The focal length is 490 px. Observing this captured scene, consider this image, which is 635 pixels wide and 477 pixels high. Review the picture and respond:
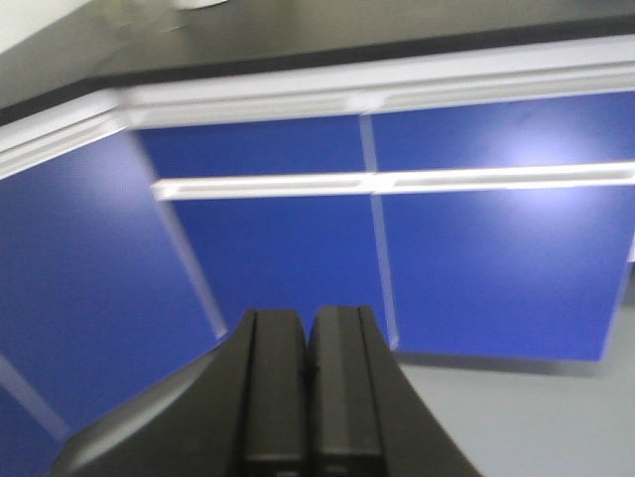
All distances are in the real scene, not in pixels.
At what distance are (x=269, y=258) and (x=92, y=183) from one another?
335mm

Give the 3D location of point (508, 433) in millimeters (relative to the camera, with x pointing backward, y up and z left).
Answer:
(-1024, -446, -417)

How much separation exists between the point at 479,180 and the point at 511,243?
138 millimetres

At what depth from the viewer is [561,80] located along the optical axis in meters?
0.623

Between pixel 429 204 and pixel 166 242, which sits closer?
pixel 429 204

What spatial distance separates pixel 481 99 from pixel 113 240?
2.127ft

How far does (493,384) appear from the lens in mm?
1100

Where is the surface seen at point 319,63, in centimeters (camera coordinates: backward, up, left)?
(-64.4, 20.2, -1.8)

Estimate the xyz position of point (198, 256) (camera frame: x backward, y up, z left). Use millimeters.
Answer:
(-967, -78, 211)

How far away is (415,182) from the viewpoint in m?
0.766

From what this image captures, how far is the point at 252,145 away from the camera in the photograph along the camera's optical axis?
2.547ft

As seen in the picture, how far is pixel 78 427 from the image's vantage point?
1031mm

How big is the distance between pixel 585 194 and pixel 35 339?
0.943 m

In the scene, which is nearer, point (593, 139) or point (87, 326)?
point (593, 139)

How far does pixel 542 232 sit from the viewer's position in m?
0.780

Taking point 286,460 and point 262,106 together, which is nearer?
point 286,460

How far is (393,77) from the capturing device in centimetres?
65.3

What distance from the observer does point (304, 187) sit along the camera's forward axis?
81.2 centimetres

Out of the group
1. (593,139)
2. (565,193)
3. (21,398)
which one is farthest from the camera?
(21,398)

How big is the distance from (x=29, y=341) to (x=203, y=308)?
0.325m

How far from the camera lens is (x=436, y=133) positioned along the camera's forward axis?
0.707 metres

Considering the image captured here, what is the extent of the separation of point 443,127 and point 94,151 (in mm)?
542

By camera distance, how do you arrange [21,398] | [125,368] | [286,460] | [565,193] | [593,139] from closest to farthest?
[286,460], [593,139], [565,193], [21,398], [125,368]
